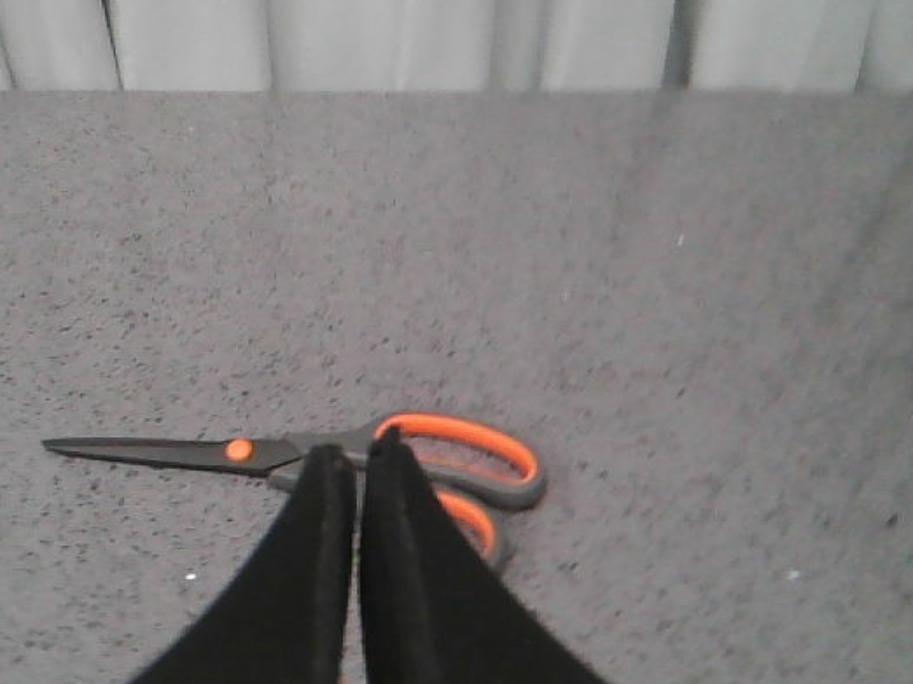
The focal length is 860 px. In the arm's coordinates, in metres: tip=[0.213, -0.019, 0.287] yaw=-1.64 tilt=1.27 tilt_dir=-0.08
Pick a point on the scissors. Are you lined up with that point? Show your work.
Scissors: at (464, 488)
Going straight down, the gripper lands: below the image
Error right in the image ≈ 0.053 m
Error up in the image ≈ 0.139 m
Image right, in the arm's axes = (cos(yaw), sin(yaw)) = (cos(-1.64), sin(-1.64)) = (-0.069, -0.998)
Image up, in the arm's axes = (-sin(yaw), cos(yaw)) = (0.998, -0.069)
Move = error right × image right + error up × image up = 0.053 × (-0.069, -0.998) + 0.139 × (0.998, -0.069) = (0.135, -0.062) m
Goal = tip + move = (0.213, -0.019) + (0.135, -0.062) = (0.348, -0.081) m
Distance to move = √(0.135² + (-0.062)²) = 0.149 m
Lined up (within 0.02 m)? 0.149 ≥ 0.02, so no
